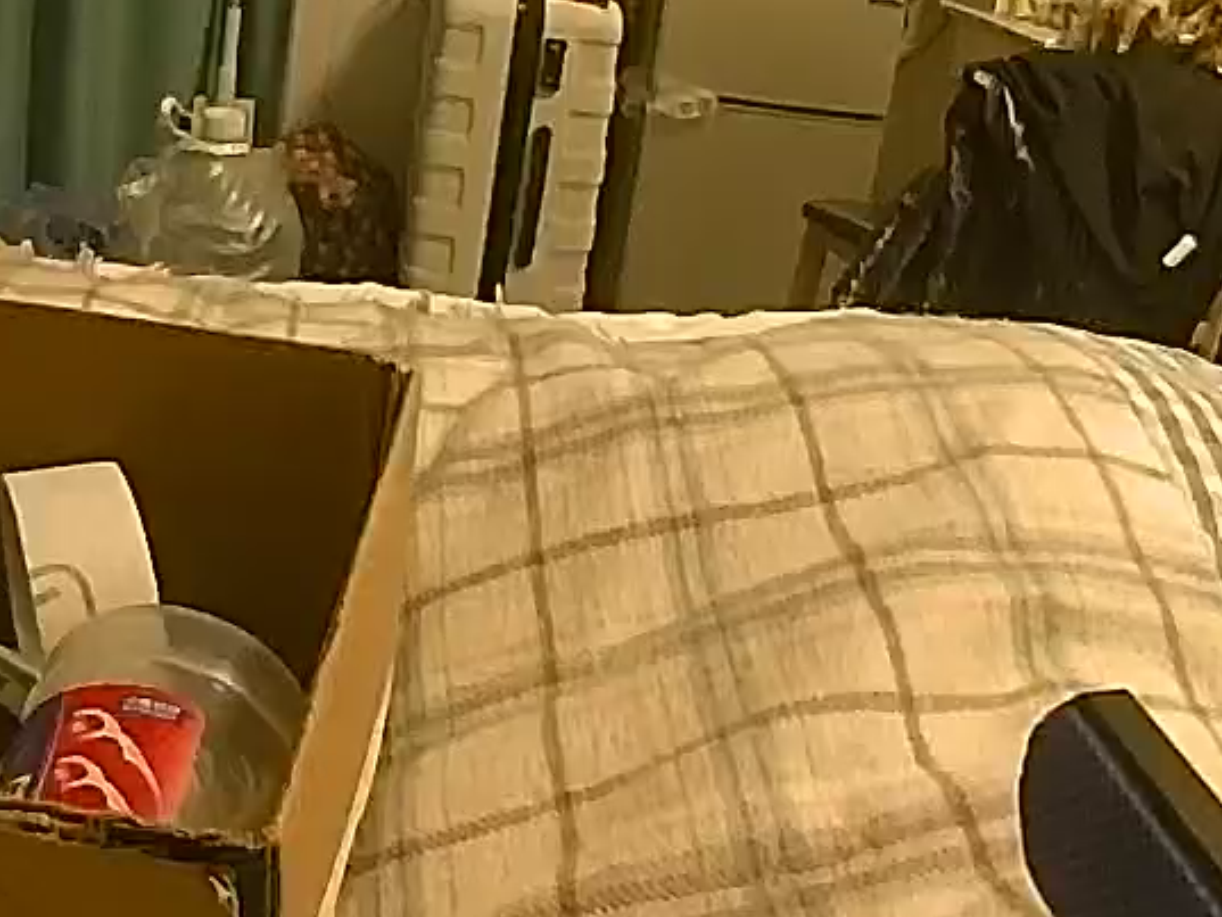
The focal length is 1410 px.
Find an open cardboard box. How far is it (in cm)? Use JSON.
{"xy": [14, 915], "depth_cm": 20.3}
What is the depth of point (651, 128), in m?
2.042
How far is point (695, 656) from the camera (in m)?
0.362
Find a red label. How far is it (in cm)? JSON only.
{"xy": [139, 733], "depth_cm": 25.3}
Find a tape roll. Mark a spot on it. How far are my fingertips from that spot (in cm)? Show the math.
Where the fingertips would meet: pixel (456, 665), depth ≈ 12.9 cm
Tape roll: pixel (83, 540), depth ≈ 31.8 cm
Ahead = object depth - fingertip depth = 31.8 - 12.9 = 18.9 cm
Right of the fingertips ≈ -8.6 cm
Down from the fingertips ≈ 2.5 cm
Total distance = sqrt(ahead^2 + right^2 + down^2) = sqrt(18.9^2 + (-8.6)^2 + 2.5^2) = 20.9 cm
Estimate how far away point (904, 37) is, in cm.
209.3
